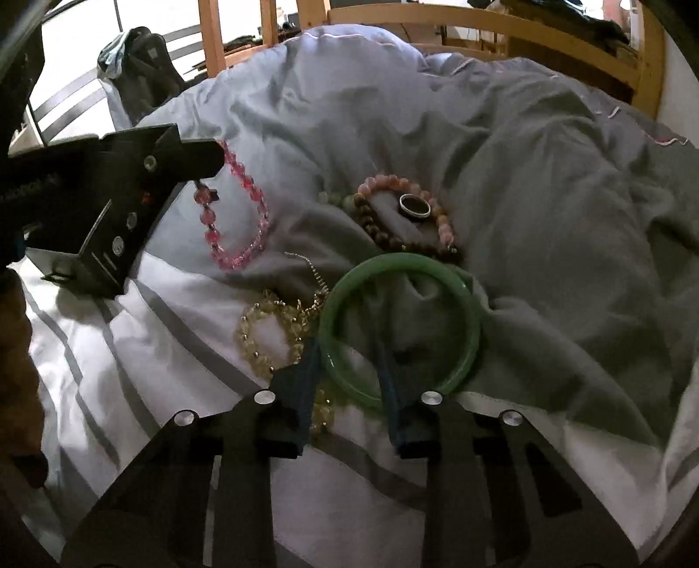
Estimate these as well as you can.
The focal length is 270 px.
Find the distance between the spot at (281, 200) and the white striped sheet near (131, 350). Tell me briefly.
Estimated: 13.6 centimeters.
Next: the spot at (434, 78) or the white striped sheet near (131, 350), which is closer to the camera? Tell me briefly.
The white striped sheet near (131, 350), it seems.
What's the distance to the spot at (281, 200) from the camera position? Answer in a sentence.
I'd estimate 17.3 centimeters.
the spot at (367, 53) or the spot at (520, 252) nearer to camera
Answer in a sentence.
The spot at (520, 252) is closer to the camera.
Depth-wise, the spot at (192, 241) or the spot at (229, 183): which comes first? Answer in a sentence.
It looks like the spot at (192, 241) is nearer.
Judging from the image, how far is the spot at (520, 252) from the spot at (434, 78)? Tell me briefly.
approx 35.5 centimeters
